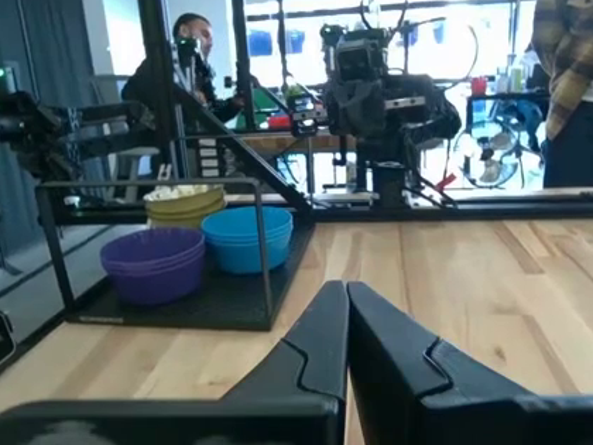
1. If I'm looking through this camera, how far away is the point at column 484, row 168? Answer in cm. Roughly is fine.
400 cm
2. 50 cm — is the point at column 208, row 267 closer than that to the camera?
no
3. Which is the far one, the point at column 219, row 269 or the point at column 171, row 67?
the point at column 171, row 67
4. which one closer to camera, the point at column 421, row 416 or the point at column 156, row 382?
the point at column 421, row 416
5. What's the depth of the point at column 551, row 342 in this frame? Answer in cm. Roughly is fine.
41 cm
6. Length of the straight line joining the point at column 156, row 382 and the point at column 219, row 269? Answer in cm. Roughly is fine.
23 cm
